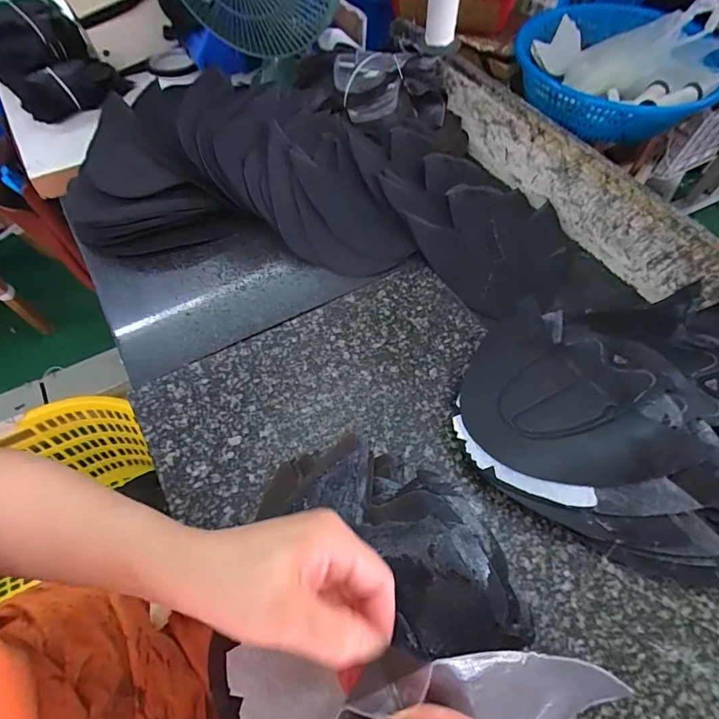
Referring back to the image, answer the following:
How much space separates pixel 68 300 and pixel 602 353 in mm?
1394

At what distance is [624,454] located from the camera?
36.5 cm

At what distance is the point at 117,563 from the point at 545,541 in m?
0.31

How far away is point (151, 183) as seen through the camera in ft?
1.59

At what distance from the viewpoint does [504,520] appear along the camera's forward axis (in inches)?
14.47

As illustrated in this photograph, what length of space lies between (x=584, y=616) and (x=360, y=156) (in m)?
0.50

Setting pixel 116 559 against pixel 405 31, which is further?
pixel 405 31

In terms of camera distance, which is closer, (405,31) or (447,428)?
(447,428)

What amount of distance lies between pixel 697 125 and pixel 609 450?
1.28m

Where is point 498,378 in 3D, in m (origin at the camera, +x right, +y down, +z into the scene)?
(0.123, 0.017, 0.401)

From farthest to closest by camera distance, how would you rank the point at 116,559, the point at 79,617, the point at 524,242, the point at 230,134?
the point at 524,242
the point at 230,134
the point at 79,617
the point at 116,559

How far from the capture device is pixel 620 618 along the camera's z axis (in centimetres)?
33.6

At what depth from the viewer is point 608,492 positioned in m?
0.35

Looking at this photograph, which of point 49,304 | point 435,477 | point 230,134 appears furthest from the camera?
point 49,304

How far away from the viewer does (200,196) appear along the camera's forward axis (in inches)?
19.42

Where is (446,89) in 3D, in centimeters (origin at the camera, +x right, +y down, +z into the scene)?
(11.5, -36.2, 59.0)

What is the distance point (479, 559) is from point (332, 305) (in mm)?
284

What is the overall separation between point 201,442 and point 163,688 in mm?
201

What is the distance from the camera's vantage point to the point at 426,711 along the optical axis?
210mm

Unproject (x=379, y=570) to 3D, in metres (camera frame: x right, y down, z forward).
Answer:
(0.010, 0.113, 0.236)

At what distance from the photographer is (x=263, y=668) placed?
276 millimetres

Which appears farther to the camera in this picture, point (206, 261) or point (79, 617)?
point (206, 261)

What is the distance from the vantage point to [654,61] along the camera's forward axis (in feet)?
3.29
